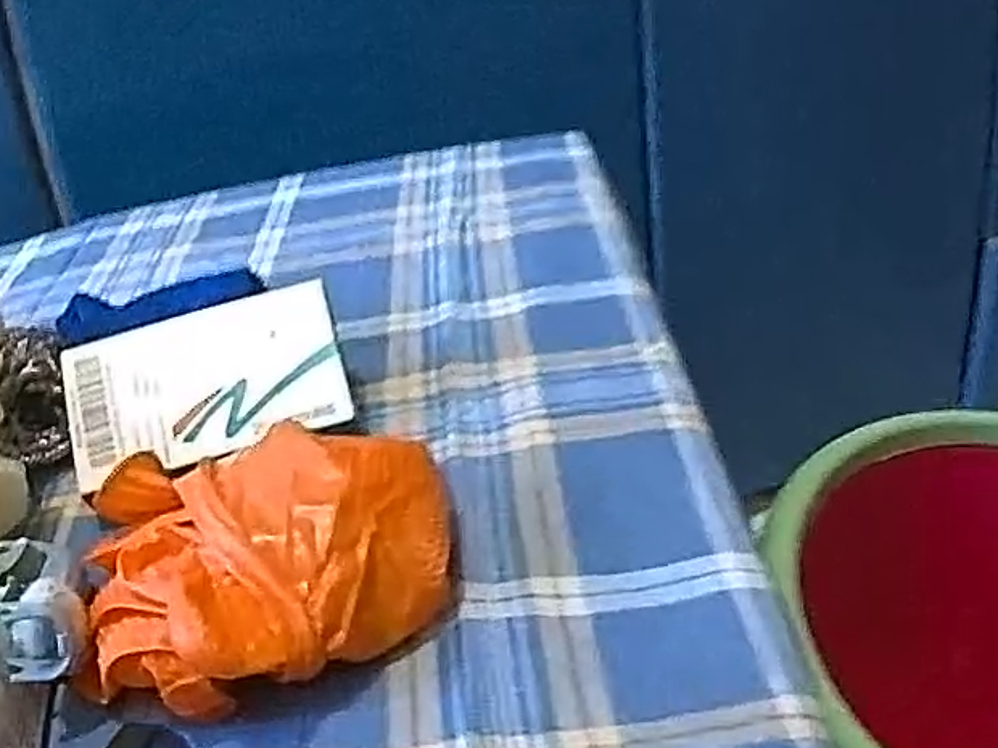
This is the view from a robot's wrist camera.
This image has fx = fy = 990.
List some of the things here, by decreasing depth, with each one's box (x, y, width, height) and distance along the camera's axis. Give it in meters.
- white box: [63, 280, 291, 215], 0.285 m
- orange plastic bag: [74, 421, 377, 300], 0.218 m

